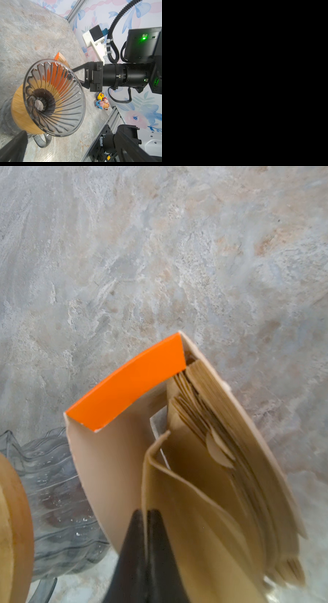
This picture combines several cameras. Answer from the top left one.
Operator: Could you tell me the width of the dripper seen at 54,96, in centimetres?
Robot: 12.4 centimetres
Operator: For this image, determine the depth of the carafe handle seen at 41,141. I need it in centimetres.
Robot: 21.8 centimetres
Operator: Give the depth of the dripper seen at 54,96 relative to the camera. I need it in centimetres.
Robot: 20.0 centimetres
